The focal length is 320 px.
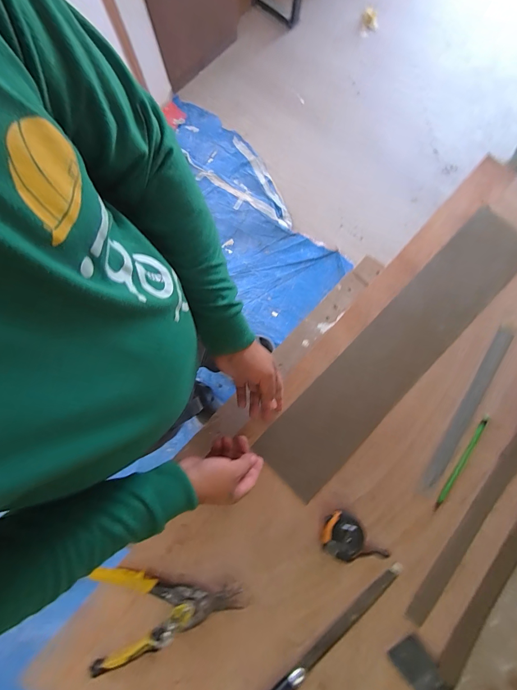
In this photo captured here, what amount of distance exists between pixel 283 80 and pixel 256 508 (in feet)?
6.642

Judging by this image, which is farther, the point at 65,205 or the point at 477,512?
the point at 477,512

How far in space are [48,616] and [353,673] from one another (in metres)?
1.240

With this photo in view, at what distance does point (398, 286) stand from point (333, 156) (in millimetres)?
1295

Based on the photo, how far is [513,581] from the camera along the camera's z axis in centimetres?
49.0

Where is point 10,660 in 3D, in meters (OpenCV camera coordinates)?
(-0.920, 1.170, 1.182)

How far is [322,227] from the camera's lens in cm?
148.7

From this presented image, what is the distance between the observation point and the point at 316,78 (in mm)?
1692

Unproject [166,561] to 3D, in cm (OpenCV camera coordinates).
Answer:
(-14.7, 34.6, 50.9)

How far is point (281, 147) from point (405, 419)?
1534 mm

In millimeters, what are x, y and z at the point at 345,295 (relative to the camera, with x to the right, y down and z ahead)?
(163, -92, 602)

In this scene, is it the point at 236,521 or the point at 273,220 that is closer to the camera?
the point at 236,521

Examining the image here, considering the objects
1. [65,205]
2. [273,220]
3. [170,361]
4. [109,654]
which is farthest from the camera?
[273,220]

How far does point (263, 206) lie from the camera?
148.4 cm

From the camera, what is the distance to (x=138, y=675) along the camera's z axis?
1.561 ft

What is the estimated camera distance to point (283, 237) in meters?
1.459

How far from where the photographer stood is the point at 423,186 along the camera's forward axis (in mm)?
1491

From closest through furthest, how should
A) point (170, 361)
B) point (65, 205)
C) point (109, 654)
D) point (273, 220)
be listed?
point (65, 205)
point (170, 361)
point (109, 654)
point (273, 220)

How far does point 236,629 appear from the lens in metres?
0.498

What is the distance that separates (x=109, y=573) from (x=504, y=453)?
2.154ft

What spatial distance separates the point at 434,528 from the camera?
0.500 meters

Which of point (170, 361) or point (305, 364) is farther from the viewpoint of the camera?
point (305, 364)

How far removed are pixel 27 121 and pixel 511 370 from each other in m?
0.676
